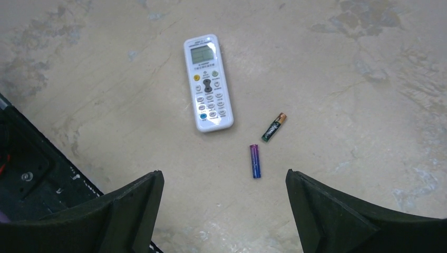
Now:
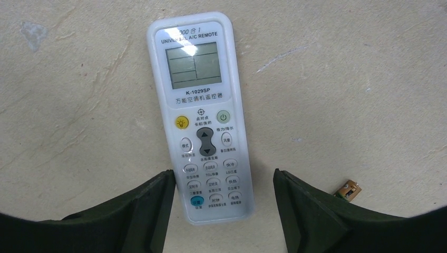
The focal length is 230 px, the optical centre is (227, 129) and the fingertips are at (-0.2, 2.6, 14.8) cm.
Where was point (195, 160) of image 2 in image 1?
[202, 95]
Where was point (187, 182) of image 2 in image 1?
[198, 106]
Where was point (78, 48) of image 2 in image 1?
[148, 59]
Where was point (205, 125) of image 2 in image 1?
[207, 78]
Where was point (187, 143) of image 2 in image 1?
[199, 86]
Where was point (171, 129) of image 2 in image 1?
[192, 81]
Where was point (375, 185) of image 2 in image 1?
[297, 117]
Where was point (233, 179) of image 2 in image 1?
[220, 103]
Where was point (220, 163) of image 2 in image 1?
[214, 95]
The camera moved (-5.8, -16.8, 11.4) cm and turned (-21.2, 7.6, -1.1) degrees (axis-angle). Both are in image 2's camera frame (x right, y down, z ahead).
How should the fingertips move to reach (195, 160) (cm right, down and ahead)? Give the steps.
In image 1: (202, 95)
Lens distortion: small
Without the rotation = (202, 95) rotated by (21.2, -7.6, 1.1) degrees = (166, -5)
Parallax in y = -5 - 160 = -165 px
Pixels from centre = -5 - 129 = -134 px
Depth = (focal length * move down - pixels from centre * move ahead) / parallax = (230 * (-16.8) - (-134) * 11.4) / (-165) = (-3864 - (-1527.6)) / (-165) = -2336.4 / (-165) = 14.2 cm
Right of the camera = (x - centre x) * depth / focal length = (195 - 227) * 14.2 / 230 = -2.0 cm
Down from the camera = (y - centre y) * depth / focal length = (160 - 129) * 14.2 / 230 = 1.9 cm
Offset = (right, down, depth) - fingertips = (-2.0, 1.9, 14.2) - (-0.2, 2.6, 14.8) = (-1.8, -0.7, -0.6) cm
Is that point where the fingertips would close? maybe
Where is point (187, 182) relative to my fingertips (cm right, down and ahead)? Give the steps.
In image 1: (198, 106)
Lens distortion: small
Without the rotation = (198, 106) rotated by (21.2, -7.6, 1.1) degrees = (162, 9)
Parallax in y = 9 - 182 = -173 px
Pixels from centre = 9 - 129 = -120 px
Depth = (focal length * move down - pixels from centre * move ahead) / parallax = (230 * (-16.8) - (-120) * 11.4) / (-173) = (-3864 - (-1368)) / (-173) = -2496 / (-173) = 14.4 cm
Right of the camera = (x - centre x) * depth / focal length = (187 - 227) * 14.4 / 230 = -2.5 cm
Down from the camera = (y - centre y) * depth / focal length = (182 - 129) * 14.4 / 230 = 3.3 cm
Offset = (right, down, depth) - fingertips = (-2.5, 3.3, 14.4) - (-0.2, 2.6, 14.8) = (-2.3, 0.7, -0.4) cm
Is that point where the fingertips would close? maybe
